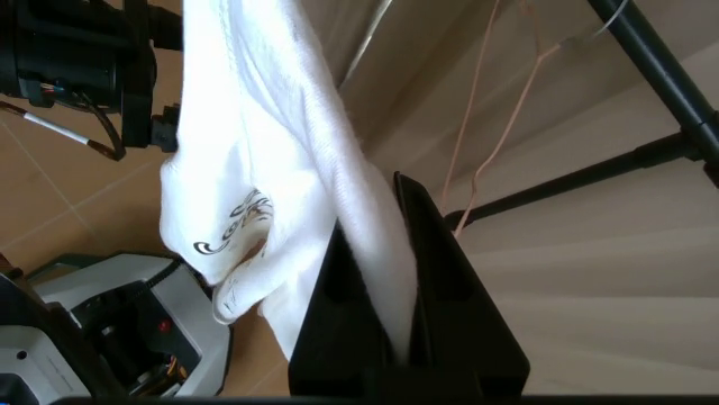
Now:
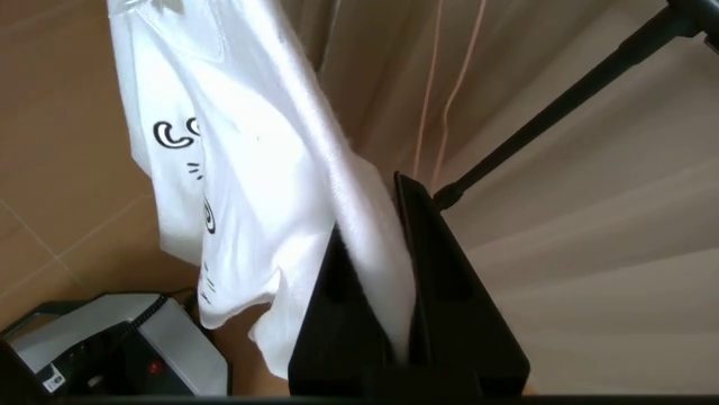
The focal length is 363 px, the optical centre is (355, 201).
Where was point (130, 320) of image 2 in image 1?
[145, 280]
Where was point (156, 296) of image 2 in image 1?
[170, 261]
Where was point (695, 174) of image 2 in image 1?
[677, 235]
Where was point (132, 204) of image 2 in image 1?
[147, 164]
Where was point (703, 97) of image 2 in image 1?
[698, 175]
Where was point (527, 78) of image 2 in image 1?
[548, 122]
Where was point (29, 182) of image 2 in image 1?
[49, 131]
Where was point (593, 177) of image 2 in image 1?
[589, 217]
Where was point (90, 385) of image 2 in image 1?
[104, 333]
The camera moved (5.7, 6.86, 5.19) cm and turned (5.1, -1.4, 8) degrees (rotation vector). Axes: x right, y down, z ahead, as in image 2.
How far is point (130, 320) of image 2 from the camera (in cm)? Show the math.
In image 1: (145, 280)
Lens distortion: small
With the camera's turn undone = (145, 280) rotated by (-5.1, 1.4, -8) degrees = (167, 342)
Parallax in x = 167 − 130 = 37 px
Pixels from centre = 167 − 355 = -188 px
Depth = (focal length × move right − pixels from centre × move ahead) / parallax = (363 × 5.7 − (-188) × 5.19) / 37 = (2069.1 − (-975.72)) / 37 = 3044.82 / 37 = 82.3 cm
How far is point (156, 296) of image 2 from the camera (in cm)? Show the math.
In image 1: (170, 261)
Lens distortion: small
With the camera's turn undone = (170, 261) rotated by (-5.1, 1.4, -8) degrees = (190, 319)
Parallax in x = 190 − 156 = 34 px
Pixels from centre = 190 − 355 = -165 px
Depth = (focal length × move right − pixels from centre × move ahead) / parallax = (363 × 5.7 − (-165) × 5.19) / 34 = (2069.1 − (-856.35)) / 34 = 2925.45 / 34 = 86.0 cm
